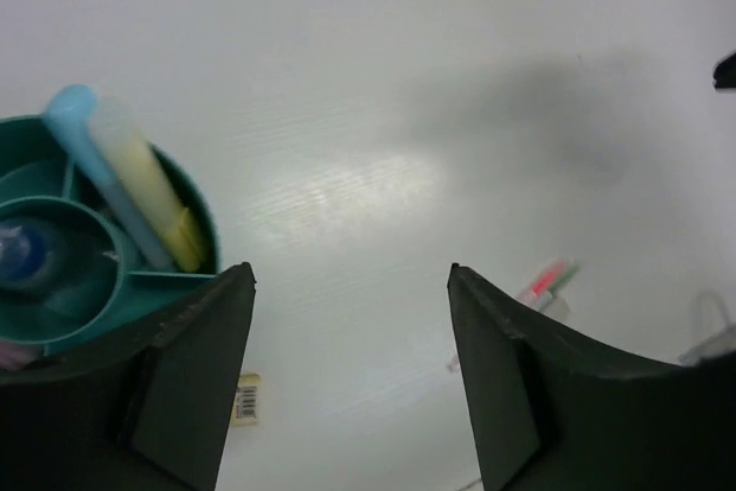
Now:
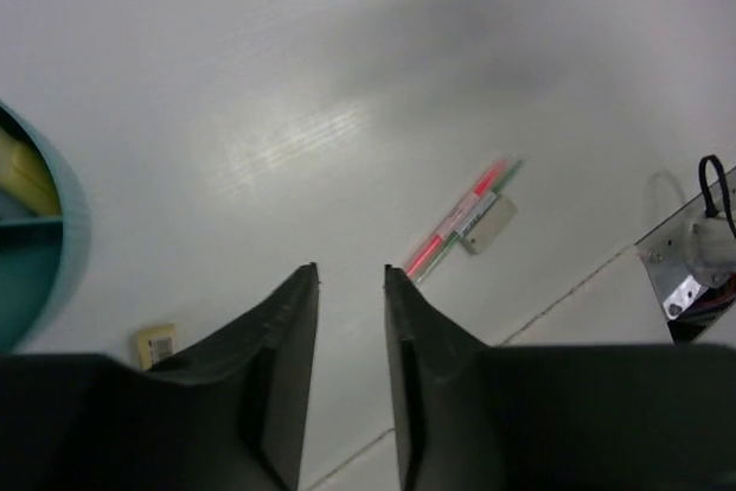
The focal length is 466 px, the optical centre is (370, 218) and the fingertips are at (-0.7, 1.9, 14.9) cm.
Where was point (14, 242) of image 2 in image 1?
[154, 287]
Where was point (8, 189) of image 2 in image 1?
[169, 244]
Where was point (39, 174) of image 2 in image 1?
[195, 236]
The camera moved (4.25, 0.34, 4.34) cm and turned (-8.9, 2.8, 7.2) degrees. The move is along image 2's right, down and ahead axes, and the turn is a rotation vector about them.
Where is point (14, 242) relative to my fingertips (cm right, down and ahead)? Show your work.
Same point in image 1: (154, 287)
Lens distortion: small
With the camera's turn undone = (154, 287) rotated by (8.9, -2.8, -7.2) degrees = (135, 243)
Parallax in x = 135 - 14 = 121 px
Pixels from centre = 135 - 370 = -235 px
Depth = (focal length × move right - pixels from centre × move ahead) / parallax = (466 × 4.25 - (-235) × 4.34) / 121 = (1980.5 - (-1019.9)) / 121 = 3000.4 / 121 = 24.8 cm
Right of the camera ≈ -19.2 cm
Down from the camera ≈ 1.3 cm
From the fingertips = (right, down, depth) - fingertips = (-19.2, 1.3, 24.8) - (-0.7, 1.9, 14.9) = (-18.5, -0.6, 9.9) cm
Would closing now pinch that exact spot? no
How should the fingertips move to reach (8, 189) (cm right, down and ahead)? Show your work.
Same point in image 1: (169, 244)
Lens distortion: small
With the camera's turn undone = (169, 244) rotated by (8.9, -2.8, -7.2) degrees = (142, 198)
Parallax in x = 142 - 8 = 134 px
Pixels from centre = 142 - 370 = -228 px
Depth = (focal length × move right - pixels from centre × move ahead) / parallax = (466 × 4.25 - (-228) × 4.34) / 134 = (1980.5 - (-989.52)) / 134 = 2970.02 / 134 = 22.2 cm
Right of the camera ≈ -17.5 cm
Down from the camera ≈ -1.4 cm
From the fingertips = (right, down, depth) - fingertips = (-17.5, -1.4, 22.2) - (-0.7, 1.9, 14.9) = (-16.8, -3.3, 7.3) cm
Would closing now pinch that exact spot? no
